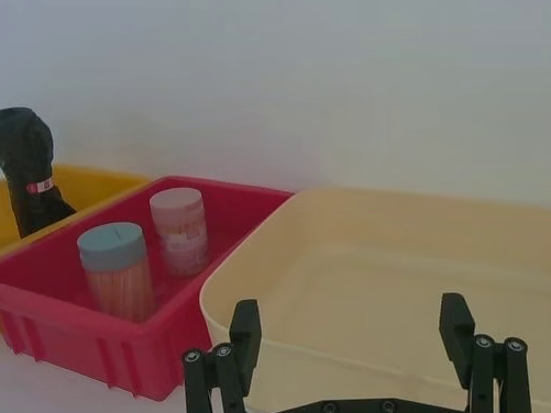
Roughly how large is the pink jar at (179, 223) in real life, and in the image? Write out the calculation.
True size: about 8.9 cm
Opposite edges: (173, 188), (188, 275)
Size in pixels = sqrt((188 - 173)^2 + (275 - 188)^2) = 88 px
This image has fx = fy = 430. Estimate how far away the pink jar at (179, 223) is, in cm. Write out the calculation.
Depth = focal length * true size / size in pixels = 430 * 8.9 / 88 = 43.5 cm
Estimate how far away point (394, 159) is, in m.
0.443
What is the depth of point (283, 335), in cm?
36.6
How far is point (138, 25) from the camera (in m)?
0.461
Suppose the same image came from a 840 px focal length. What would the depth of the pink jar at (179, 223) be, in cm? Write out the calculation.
Depth = focal length * true size / size in pixels = 840 * 8.9 / 88 = 85.0 cm
